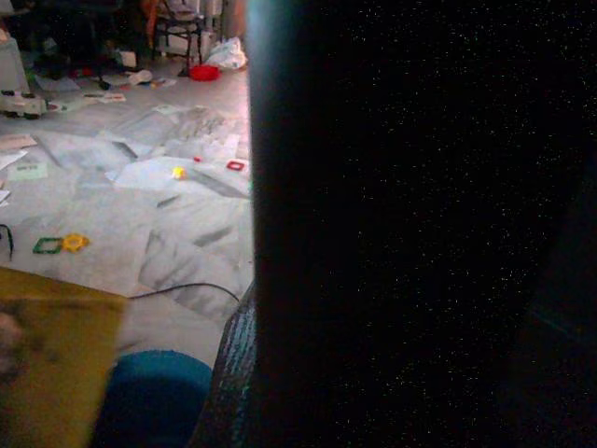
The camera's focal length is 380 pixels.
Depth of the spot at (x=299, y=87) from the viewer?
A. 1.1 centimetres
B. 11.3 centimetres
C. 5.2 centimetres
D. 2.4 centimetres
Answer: C
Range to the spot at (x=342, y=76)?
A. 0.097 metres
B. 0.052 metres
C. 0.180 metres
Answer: B
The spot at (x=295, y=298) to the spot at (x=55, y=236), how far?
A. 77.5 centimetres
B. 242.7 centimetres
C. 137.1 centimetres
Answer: C
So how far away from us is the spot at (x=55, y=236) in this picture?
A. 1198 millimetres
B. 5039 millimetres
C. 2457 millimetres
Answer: A
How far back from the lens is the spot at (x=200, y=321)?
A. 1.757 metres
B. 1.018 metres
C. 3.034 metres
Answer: B
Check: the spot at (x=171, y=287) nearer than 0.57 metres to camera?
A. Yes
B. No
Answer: B
